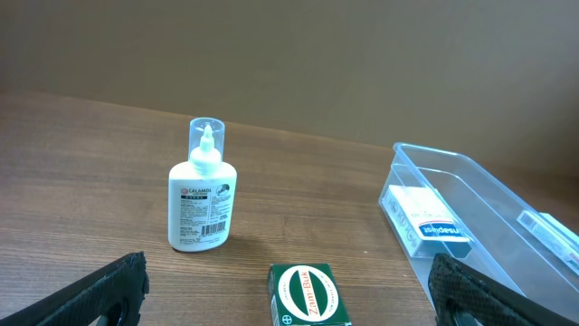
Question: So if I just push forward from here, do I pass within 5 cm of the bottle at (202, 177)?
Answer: no

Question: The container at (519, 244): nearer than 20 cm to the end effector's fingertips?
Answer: no

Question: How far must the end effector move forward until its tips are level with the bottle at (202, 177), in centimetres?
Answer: 15.9 cm

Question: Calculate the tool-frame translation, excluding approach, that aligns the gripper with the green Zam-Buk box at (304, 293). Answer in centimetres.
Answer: right: 1.4 cm, down: 14.8 cm

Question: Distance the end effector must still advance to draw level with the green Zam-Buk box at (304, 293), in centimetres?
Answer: 11.4 cm

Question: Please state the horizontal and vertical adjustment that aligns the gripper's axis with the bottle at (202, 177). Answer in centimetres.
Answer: left: 7.8 cm, down: 5.4 cm

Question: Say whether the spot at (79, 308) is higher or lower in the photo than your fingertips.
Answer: lower

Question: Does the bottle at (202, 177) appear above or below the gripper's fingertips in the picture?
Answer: above

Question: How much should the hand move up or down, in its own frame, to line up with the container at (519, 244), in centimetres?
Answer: down: 17.1 cm

